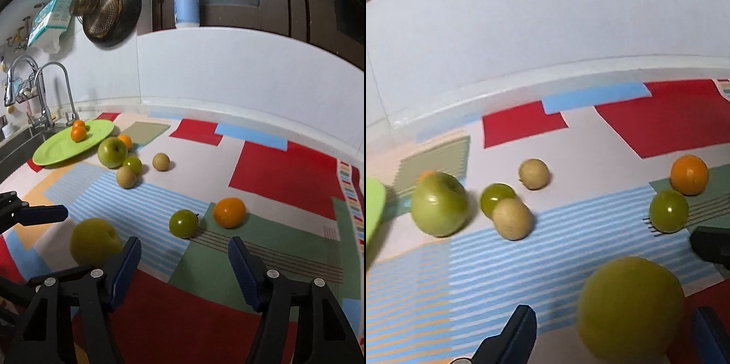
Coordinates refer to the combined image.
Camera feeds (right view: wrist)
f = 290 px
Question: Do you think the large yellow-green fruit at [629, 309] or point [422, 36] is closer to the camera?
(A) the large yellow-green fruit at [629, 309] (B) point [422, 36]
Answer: A

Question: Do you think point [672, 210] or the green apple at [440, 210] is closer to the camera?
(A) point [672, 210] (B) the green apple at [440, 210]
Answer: A

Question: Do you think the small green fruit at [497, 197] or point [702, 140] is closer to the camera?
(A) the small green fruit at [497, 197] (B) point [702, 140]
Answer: A

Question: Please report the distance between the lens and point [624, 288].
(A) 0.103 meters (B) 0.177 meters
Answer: A

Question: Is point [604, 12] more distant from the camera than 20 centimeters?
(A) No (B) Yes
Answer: B

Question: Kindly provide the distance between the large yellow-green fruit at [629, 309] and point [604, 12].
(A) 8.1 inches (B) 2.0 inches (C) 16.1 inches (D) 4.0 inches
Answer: C

